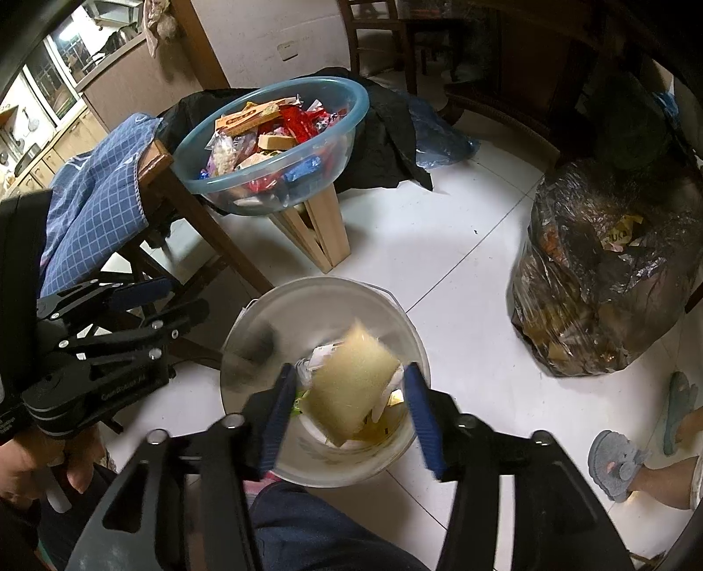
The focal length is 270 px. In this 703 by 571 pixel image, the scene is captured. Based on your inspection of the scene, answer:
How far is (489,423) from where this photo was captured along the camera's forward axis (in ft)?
1.457

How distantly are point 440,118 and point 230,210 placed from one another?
2.408 ft

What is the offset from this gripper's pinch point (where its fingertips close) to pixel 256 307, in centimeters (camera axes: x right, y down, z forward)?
(-12.6, -2.6, 21.3)

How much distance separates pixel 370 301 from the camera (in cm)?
34.2

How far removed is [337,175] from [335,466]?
426mm

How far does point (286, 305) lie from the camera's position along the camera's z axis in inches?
14.42

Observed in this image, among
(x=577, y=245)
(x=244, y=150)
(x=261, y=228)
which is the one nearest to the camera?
(x=577, y=245)

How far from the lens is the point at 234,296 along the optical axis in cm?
67.0

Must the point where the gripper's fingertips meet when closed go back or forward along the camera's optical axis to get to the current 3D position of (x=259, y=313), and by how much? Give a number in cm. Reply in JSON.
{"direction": "forward", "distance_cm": 21.7}

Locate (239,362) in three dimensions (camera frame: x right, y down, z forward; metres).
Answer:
(-0.152, 0.085, 0.340)

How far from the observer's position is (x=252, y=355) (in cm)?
36.7

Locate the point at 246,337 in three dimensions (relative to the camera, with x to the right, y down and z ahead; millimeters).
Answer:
(-143, 51, 349)

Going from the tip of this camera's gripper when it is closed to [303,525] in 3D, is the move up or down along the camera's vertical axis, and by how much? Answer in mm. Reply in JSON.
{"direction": "down", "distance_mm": 241}

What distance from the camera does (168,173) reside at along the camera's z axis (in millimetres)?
226

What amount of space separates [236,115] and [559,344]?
0.751 meters

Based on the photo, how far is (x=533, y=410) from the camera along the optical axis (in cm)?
43.1

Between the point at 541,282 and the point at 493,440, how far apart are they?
0.499 metres

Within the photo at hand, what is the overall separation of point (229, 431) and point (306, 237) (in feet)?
1.528

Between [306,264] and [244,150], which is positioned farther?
[306,264]

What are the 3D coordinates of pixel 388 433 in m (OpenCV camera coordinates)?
(0.062, 0.225, 0.415)

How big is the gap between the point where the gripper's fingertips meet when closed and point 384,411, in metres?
0.336

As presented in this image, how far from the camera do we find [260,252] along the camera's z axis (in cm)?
71.1

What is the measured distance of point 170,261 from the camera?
2.539ft

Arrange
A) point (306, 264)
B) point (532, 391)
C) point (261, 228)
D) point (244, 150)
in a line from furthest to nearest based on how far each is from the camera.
point (261, 228) > point (306, 264) > point (532, 391) > point (244, 150)

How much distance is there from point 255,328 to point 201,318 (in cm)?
19.4

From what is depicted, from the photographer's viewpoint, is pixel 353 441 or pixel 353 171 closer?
pixel 353 441

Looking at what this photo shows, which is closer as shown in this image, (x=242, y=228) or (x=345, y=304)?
(x=345, y=304)
